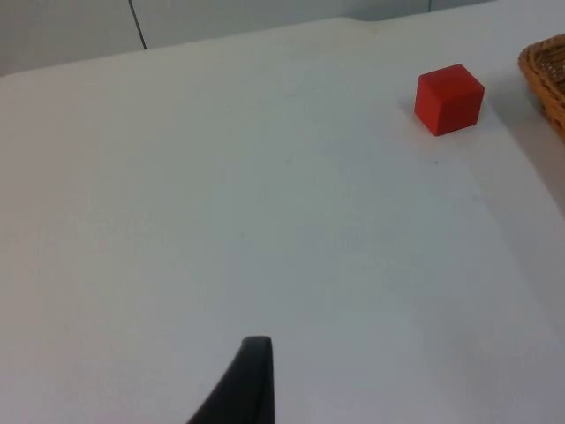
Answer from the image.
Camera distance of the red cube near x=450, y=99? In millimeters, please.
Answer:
545 mm from the camera.
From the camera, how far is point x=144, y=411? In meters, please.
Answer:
Looks like 0.405 m.
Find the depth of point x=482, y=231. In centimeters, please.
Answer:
Somewhere near 49.0 cm.
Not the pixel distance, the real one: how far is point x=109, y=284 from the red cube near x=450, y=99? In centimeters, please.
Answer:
The distance is about 37.3 cm.
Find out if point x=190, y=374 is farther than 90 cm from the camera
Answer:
No
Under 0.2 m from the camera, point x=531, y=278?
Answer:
No
